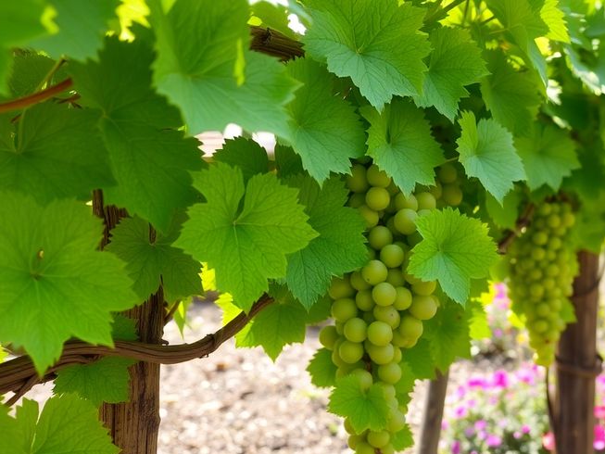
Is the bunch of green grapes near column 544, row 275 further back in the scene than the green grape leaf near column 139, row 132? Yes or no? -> yes
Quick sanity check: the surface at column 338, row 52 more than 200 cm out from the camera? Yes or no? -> no
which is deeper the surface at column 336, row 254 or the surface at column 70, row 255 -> the surface at column 336, row 254
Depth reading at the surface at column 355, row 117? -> 83.7 cm
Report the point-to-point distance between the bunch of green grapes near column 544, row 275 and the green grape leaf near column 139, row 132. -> 73.9 cm
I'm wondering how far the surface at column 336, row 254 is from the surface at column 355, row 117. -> 11.4 cm
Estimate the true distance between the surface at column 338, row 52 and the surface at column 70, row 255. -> 26.9 cm
